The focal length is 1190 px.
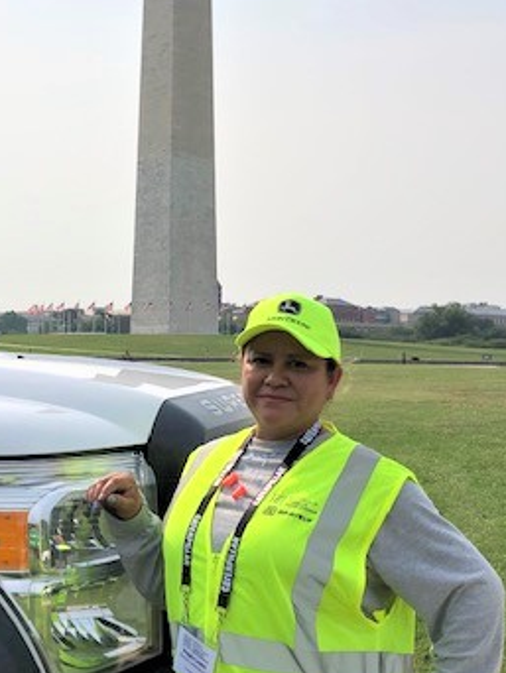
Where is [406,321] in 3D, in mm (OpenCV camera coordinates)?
(5485, -527, 42745)

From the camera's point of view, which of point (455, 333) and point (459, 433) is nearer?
point (459, 433)

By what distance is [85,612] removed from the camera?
226cm

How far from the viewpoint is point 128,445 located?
250 cm

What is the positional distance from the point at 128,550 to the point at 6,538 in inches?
11.0

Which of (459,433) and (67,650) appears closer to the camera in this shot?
(67,650)

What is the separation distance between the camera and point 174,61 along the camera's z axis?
3958 centimetres

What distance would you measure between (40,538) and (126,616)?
0.30 metres

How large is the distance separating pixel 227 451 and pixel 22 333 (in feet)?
38.0

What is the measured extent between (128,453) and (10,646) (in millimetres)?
527

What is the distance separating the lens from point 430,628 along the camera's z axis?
6.91 feet

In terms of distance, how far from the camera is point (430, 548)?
2096 mm

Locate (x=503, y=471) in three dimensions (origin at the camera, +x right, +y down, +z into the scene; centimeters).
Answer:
(243, 131, 1167)

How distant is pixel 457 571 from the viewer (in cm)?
209

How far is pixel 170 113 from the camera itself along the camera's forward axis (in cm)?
4029

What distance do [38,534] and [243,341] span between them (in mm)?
536

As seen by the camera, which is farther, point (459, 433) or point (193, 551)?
point (459, 433)

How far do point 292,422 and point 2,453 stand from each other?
21.7 inches

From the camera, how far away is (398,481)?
84.1 inches

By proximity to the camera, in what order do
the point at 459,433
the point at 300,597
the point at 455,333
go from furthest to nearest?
the point at 455,333, the point at 459,433, the point at 300,597

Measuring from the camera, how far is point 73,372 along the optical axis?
2691 mm

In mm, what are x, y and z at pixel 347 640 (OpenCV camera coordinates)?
(165, 533, 2106)

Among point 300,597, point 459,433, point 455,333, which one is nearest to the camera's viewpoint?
point 300,597
